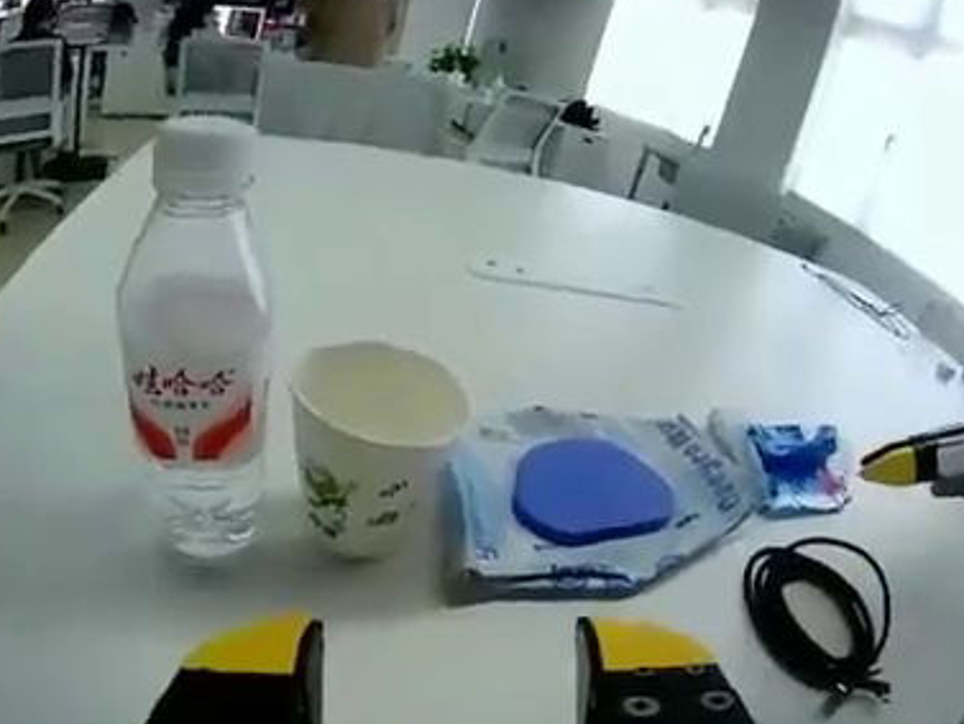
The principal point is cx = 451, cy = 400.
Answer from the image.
Give the position of the paper cup in the camera frame (x right, y down, z forward), in cm. -> (-2.6, 2.0, 18.9)
Tell me the coordinates of the thin pale strip in the camera's frame of reference, where the axes are x right, y down, z forward, in cm. -> (14.9, -12.4, 61.6)
Determine the 3D coordinates of the blue disc in the camera frame, defined as x right, y down, z forward, and express them in cm. -> (7.9, 6.3, 29.5)
Write the position of the blue tissue pack relative to the camera as x, y, z, in cm, using the axes x right, y down, z forward. -> (27.6, 5.9, 36.8)
